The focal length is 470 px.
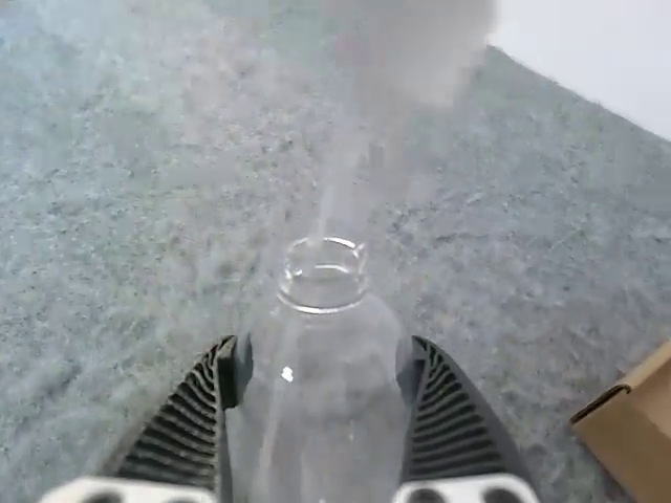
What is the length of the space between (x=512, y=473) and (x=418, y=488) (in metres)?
0.016

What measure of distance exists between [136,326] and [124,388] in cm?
3.3

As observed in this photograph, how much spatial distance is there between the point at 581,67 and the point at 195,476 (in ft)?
1.544

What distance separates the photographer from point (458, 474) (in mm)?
82

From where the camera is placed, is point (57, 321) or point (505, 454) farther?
point (57, 321)

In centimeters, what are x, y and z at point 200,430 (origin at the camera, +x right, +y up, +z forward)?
(-2.7, -3.4, 9.0)

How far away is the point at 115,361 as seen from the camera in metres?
0.239

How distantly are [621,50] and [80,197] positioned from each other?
43.6 centimetres

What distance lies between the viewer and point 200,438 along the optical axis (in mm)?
88

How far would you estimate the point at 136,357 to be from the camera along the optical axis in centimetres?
24.0

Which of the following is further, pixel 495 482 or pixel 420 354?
pixel 420 354

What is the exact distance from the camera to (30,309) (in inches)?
9.92

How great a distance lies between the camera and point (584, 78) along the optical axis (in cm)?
43.3

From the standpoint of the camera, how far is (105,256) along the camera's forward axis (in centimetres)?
27.3

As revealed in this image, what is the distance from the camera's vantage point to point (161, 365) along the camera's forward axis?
0.782 ft

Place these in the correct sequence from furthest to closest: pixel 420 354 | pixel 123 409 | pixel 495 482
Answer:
1. pixel 123 409
2. pixel 420 354
3. pixel 495 482

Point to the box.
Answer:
(629,420)

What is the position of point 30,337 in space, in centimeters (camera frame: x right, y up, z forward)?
(-16.1, -4.4, 24.3)

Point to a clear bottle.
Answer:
[320,420]
